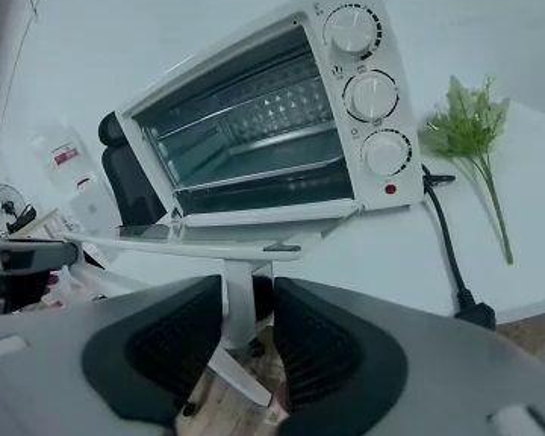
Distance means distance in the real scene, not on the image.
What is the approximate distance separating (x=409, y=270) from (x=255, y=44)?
280 mm

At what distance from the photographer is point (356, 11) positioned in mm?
144

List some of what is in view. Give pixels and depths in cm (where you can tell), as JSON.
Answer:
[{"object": "door", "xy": [211, 227], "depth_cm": 41.1}, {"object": "green sprig", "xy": [468, 124]}, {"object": "black power cord", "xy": [445, 236]}]

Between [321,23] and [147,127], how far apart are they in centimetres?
33.1

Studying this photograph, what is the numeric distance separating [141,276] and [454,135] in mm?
556

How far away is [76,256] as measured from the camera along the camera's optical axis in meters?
0.226

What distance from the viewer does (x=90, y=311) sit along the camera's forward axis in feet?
0.215

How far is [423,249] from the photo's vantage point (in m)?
0.225

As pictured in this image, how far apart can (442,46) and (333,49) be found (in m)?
0.549

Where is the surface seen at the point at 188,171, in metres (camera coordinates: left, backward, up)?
(0.169, -0.433, 0.089)

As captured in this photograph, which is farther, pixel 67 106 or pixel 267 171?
pixel 67 106

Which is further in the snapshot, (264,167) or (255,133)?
(255,133)

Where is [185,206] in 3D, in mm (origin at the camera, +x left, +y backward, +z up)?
(166, -421, 18)

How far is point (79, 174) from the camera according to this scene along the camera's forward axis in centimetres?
118.7

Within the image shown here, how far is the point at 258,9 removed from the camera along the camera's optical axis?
49.3 cm

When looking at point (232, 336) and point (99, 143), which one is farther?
point (99, 143)

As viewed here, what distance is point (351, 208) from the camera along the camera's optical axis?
0.284m

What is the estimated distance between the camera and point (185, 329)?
0.277 feet
